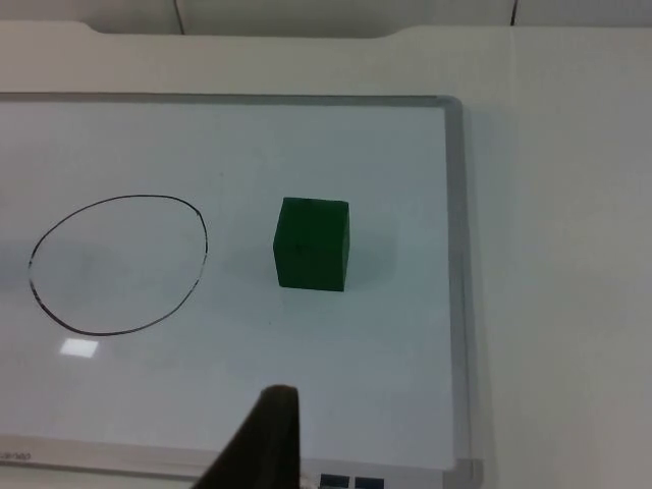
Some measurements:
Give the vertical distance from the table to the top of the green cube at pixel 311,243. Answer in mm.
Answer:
56 mm
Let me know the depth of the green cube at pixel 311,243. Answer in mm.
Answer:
433 mm
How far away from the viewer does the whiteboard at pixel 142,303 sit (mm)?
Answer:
475 mm
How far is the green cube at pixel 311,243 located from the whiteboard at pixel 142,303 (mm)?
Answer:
143 mm
